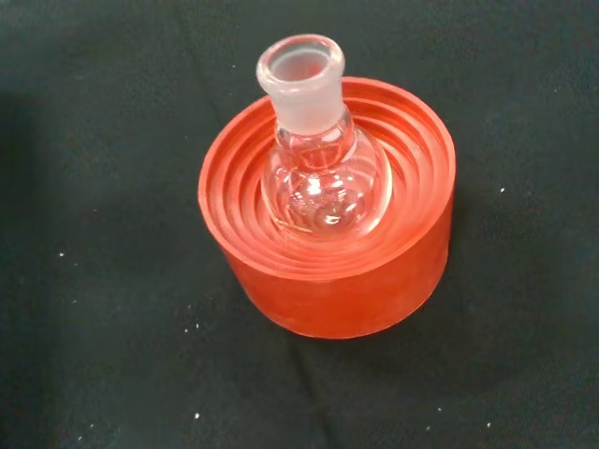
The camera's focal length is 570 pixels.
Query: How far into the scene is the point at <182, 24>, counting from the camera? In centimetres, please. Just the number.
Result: 35.6
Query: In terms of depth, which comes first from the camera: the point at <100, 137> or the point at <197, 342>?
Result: point at <197, 342>
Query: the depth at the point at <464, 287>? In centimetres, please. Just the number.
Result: 22.6
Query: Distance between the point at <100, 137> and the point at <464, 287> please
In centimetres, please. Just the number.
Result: 20.8
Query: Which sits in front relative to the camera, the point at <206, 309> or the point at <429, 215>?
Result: point at <429, 215>
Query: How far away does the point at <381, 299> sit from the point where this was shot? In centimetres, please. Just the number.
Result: 20.2
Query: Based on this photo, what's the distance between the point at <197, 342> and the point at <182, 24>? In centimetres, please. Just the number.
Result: 21.4
